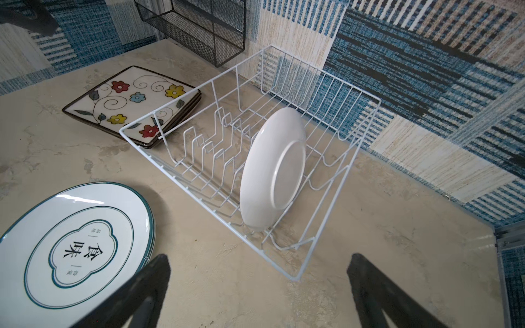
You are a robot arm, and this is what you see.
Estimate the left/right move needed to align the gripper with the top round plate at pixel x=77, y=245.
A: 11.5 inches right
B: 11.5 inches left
B
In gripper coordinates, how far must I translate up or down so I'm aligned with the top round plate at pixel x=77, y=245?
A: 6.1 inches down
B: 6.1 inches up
A
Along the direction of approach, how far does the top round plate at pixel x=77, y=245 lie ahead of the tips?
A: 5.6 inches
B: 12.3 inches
A
